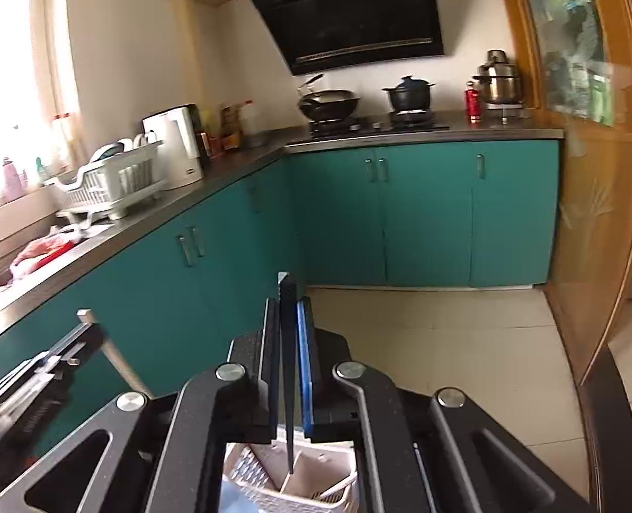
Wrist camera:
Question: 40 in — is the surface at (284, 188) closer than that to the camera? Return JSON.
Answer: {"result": false}

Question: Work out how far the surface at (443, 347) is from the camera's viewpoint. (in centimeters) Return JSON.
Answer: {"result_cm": 124.7}

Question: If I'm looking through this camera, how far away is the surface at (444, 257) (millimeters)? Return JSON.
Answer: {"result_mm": 1474}

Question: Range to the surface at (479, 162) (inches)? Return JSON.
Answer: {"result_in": 47.7}

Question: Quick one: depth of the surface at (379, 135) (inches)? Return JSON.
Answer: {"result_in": 50.4}

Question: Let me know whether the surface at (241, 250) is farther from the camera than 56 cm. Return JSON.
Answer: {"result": true}

